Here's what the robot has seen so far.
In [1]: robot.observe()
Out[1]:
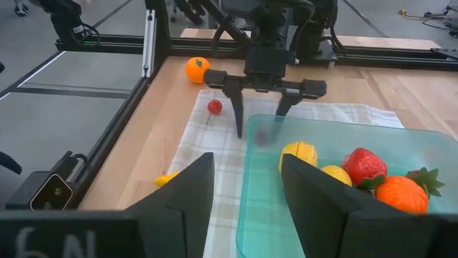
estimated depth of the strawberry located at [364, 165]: 10.9 in
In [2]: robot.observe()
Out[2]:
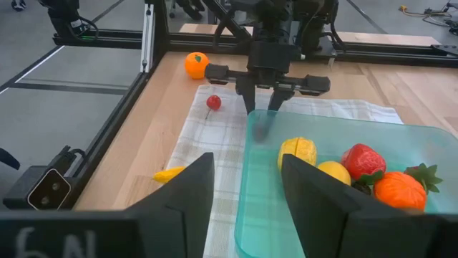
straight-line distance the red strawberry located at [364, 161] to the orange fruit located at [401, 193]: 1.9 in
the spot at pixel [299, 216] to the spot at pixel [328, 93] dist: 16.6 in
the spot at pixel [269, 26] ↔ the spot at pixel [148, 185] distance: 10.9 in
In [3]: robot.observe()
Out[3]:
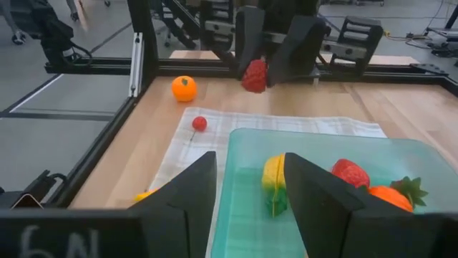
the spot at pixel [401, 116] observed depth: 18.1 in
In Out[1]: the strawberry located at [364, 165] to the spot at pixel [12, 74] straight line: 112.8 in
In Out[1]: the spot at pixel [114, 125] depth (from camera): 15.5 in
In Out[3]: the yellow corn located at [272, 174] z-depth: 11.4 in
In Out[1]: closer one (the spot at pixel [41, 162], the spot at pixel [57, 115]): the spot at pixel [41, 162]
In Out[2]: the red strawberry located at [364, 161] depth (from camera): 10.8 in
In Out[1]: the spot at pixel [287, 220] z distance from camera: 10.8 in
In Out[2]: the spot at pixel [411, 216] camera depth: 1.6 in
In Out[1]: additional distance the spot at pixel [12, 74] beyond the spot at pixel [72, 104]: 12.1 in
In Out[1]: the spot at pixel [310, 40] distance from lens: 21.0 in
